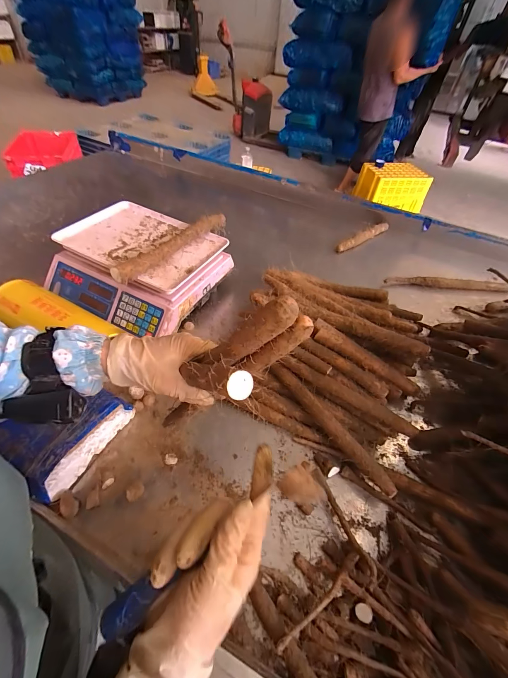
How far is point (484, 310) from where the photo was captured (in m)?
0.85

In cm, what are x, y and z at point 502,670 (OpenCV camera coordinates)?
(26.6, 35.3, 31.5)

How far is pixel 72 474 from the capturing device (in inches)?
17.57

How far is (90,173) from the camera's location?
1.21 m

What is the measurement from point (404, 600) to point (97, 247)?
82.0 cm

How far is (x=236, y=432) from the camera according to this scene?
536 mm

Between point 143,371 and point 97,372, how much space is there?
53 mm

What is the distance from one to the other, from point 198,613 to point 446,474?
0.48 m

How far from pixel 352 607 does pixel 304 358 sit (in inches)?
13.70

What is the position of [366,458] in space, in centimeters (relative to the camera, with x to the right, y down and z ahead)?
(17.8, 18.9, 46.5)

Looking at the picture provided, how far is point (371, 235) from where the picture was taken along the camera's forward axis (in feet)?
3.44

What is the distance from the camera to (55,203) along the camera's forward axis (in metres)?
1.04

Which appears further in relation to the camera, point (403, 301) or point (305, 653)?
point (403, 301)

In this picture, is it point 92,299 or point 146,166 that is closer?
point 92,299

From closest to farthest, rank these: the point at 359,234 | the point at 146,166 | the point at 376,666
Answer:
the point at 376,666
the point at 359,234
the point at 146,166

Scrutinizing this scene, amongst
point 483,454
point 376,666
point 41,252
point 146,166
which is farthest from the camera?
point 146,166

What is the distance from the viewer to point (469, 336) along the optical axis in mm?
635

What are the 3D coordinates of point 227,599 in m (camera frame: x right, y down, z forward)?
(-0.018, 0.182, 0.208)

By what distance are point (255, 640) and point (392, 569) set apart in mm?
202

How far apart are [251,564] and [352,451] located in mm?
290

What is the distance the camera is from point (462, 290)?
90.3 centimetres

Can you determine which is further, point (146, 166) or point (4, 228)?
point (146, 166)

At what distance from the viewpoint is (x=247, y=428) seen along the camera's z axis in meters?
0.54
